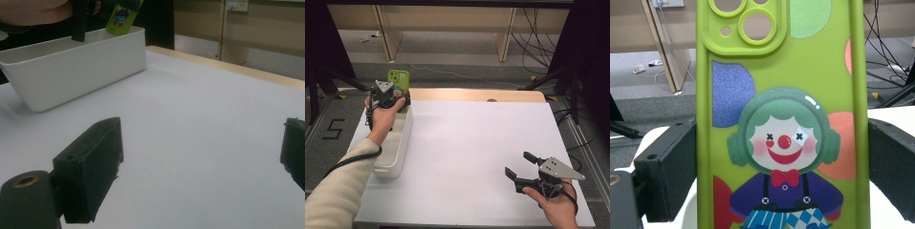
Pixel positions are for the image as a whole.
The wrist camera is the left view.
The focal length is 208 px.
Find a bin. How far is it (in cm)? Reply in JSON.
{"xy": [77, 71], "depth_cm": 38.2}
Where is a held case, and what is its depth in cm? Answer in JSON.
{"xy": [120, 15], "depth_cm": 44.0}
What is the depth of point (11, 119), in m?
0.354
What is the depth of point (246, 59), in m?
2.372
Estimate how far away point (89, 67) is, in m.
0.395
